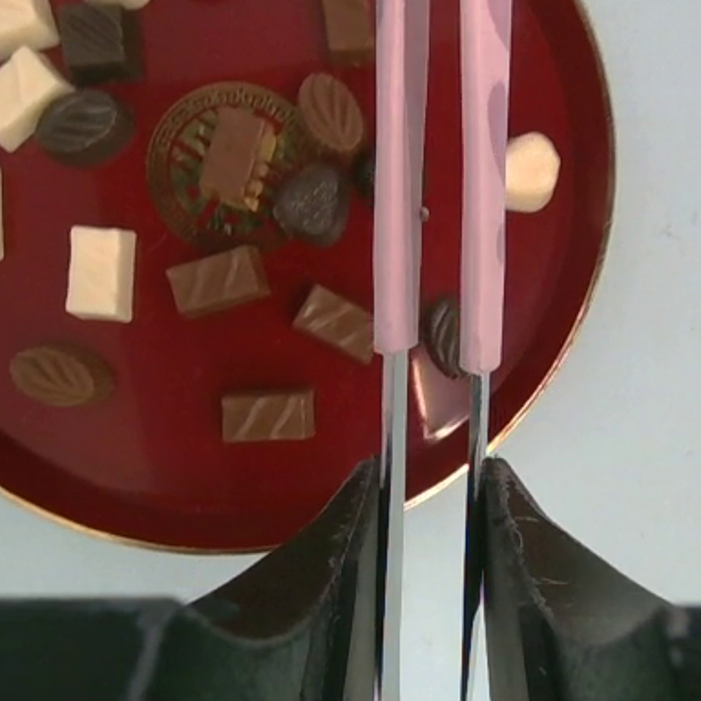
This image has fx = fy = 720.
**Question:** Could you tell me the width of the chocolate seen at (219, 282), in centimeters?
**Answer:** Somewhere near 2.0 cm.

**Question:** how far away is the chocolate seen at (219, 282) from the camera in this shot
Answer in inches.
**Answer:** Around 10.9 in.

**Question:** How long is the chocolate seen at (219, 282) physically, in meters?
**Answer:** 0.036 m, roughly.

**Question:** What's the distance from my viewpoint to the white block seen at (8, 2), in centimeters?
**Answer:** About 26.5 cm.

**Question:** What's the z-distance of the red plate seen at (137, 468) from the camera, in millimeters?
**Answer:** Depth: 292 mm.

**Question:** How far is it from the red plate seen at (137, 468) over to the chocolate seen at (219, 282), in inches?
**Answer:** Around 3.3 in.

